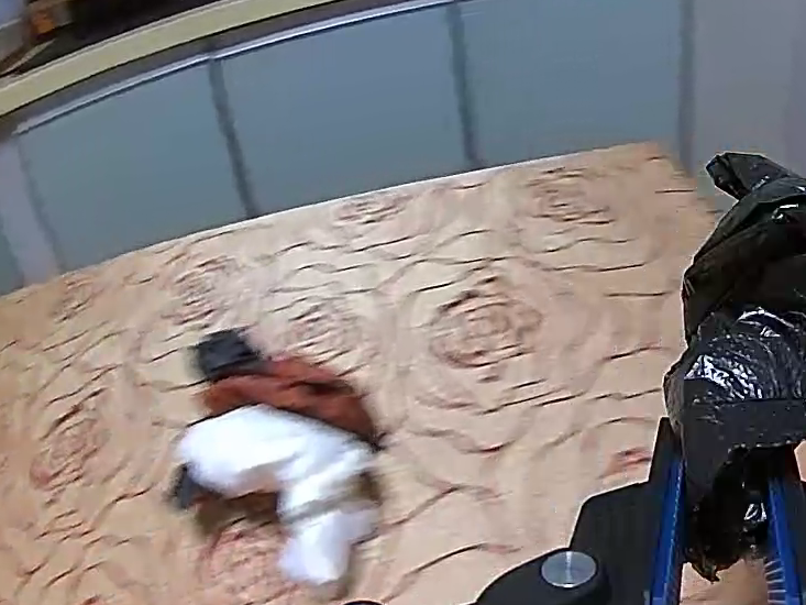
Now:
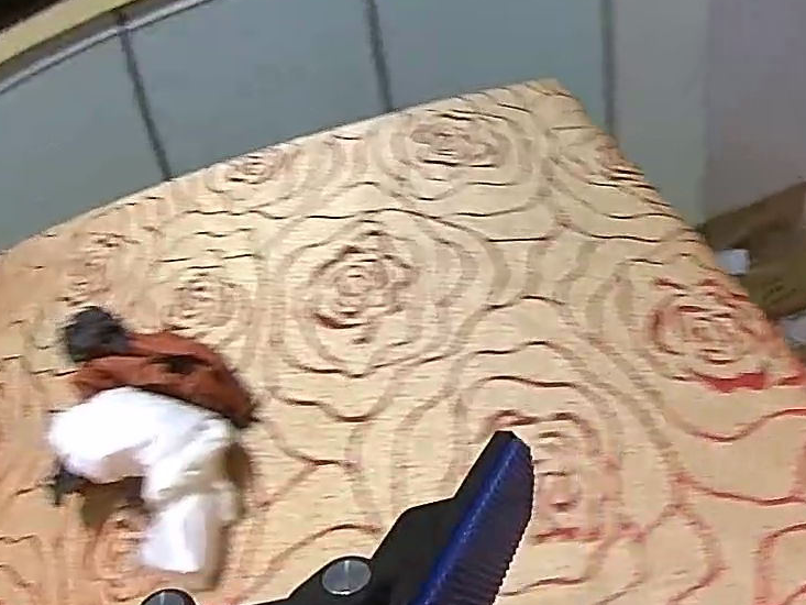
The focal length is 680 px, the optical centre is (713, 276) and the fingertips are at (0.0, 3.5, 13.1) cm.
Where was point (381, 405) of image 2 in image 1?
[512, 438]
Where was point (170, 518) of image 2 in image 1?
[307, 531]
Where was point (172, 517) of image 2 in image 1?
[308, 530]
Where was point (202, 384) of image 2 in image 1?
[346, 409]
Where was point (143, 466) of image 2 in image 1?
[282, 482]
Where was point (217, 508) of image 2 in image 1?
[353, 525]
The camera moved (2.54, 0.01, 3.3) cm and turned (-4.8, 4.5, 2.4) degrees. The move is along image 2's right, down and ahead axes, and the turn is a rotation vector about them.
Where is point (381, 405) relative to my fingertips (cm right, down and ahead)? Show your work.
Match in image 1: (512, 438)
Lens distortion: too large to triangulate
Depth ~ 24.1 cm
Right of the camera ~ -13.1 cm
Down from the camera ~ 5.1 cm
Offset = (right, down, depth) - fingertips = (-13.1, 5.1, 24.1) - (0.0, 3.5, 13.1) = (-13.1, 1.6, 11.0) cm
Would closing now pinch that exact spot? no
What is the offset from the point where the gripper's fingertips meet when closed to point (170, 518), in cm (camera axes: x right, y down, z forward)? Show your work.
Match in image 1: (307, 531)
Lens distortion: too large to triangulate
Depth ~ 16.2 cm
Right of the camera ~ -18.2 cm
Down from the camera ~ 8.1 cm
Offset = (right, down, depth) - fingertips = (-18.2, 8.1, 16.2) - (0.0, 3.5, 13.1) = (-18.2, 4.6, 3.1) cm
Would closing now pinch that exact spot? no
